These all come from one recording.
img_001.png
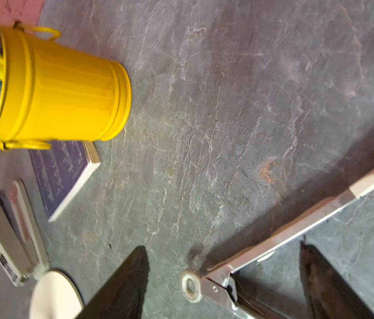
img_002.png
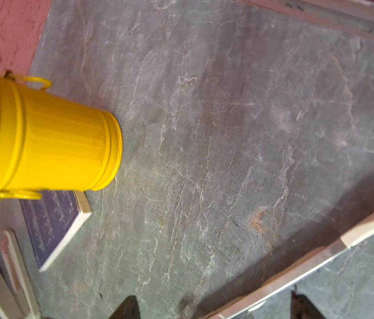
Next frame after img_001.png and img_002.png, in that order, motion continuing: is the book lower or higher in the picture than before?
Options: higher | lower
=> lower
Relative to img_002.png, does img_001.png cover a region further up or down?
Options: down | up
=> down
